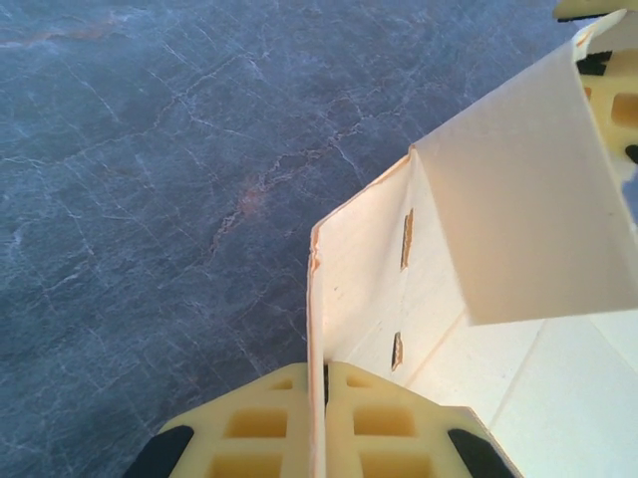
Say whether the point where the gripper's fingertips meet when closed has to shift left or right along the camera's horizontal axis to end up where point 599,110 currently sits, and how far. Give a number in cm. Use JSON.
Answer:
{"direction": "right", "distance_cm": 9.2}

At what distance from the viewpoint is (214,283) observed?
0.463 ft

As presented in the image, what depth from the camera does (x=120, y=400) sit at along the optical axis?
0.371 ft

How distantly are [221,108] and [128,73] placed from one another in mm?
41

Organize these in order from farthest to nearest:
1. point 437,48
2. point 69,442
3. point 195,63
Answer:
point 437,48 → point 195,63 → point 69,442

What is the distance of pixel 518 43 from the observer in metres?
0.39

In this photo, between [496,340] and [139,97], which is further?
[496,340]

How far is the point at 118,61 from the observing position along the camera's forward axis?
0.17 meters

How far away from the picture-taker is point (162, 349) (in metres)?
0.12

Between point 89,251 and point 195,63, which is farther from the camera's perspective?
point 195,63

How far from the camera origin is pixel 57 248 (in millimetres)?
123

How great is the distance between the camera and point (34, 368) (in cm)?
10.8

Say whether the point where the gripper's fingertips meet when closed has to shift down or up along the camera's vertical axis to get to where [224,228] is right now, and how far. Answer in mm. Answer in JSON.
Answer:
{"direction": "up", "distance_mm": 39}

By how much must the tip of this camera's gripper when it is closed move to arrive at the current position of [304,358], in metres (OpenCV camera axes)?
(-0.005, 0.009, 0.050)

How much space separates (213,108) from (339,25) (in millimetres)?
128

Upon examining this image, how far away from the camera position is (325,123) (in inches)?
8.11

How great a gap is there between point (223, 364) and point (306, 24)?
0.21 metres

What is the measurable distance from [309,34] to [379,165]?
0.317 feet

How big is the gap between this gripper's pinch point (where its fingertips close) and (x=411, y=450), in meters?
0.04

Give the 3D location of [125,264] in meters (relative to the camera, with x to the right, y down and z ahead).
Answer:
(-0.063, 0.008, 0.130)

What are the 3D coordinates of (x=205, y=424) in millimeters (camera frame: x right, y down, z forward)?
(-18, 31, 64)

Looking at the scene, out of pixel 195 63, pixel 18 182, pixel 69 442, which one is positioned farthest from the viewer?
pixel 195 63

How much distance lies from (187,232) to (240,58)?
0.11 meters

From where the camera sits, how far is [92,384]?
0.366 feet

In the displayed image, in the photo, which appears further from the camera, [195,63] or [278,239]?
[195,63]

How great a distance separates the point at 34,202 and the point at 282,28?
0.17m

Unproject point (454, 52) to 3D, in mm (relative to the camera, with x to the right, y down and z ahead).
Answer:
(113, -152, 314)
